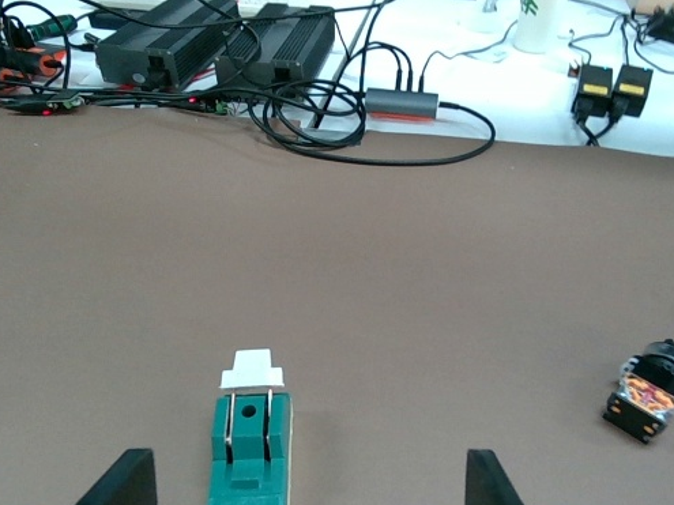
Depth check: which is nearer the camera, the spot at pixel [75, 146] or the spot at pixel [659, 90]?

spot at pixel [75, 146]

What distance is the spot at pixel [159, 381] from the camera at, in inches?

15.2

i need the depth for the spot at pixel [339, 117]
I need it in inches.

27.3

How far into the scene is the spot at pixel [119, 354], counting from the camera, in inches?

15.9

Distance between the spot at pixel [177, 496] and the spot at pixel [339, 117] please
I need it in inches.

19.9

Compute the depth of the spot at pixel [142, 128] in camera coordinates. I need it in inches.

26.7

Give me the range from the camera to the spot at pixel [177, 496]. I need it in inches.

12.5

